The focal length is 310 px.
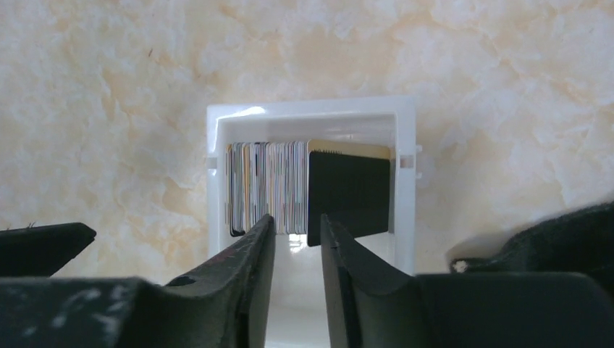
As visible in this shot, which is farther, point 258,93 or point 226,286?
point 258,93

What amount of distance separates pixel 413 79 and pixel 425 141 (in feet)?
0.16

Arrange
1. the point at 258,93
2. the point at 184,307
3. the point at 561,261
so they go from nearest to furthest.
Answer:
the point at 184,307, the point at 561,261, the point at 258,93

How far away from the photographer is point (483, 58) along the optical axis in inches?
8.80

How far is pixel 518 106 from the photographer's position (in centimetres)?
21.9

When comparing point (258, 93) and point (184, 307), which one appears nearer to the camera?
point (184, 307)

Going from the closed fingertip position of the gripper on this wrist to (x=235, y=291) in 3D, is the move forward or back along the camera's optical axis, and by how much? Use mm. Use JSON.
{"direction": "back", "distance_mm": 84}

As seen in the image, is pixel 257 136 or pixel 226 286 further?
pixel 257 136

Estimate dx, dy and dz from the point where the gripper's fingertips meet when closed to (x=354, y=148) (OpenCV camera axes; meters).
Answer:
(0.031, -0.037, 0.033)

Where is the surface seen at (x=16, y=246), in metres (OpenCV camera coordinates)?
(-0.148, 0.036, 0.158)

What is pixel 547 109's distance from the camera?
0.21 m

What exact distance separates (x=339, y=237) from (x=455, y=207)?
15.6cm

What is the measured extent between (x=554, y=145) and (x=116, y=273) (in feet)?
1.26

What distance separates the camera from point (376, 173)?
0.619 feet

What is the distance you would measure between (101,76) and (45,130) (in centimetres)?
8.7

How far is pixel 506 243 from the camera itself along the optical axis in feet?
0.73

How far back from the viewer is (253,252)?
96mm

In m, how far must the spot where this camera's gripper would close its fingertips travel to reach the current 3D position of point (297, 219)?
0.03

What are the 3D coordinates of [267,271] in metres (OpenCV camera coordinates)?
(-0.014, 0.034, 0.112)

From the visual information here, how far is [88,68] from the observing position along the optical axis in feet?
0.99

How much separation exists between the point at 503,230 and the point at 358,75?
157 millimetres

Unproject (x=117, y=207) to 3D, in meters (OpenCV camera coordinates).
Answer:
(-0.182, 0.030, 0.297)

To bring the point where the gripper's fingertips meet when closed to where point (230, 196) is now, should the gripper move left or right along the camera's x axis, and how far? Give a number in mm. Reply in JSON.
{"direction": "left", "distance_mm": 42}

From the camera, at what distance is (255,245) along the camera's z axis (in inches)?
4.00

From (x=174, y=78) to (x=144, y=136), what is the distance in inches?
2.38

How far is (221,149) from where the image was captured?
0.614 feet

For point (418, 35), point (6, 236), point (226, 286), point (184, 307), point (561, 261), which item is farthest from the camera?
point (418, 35)
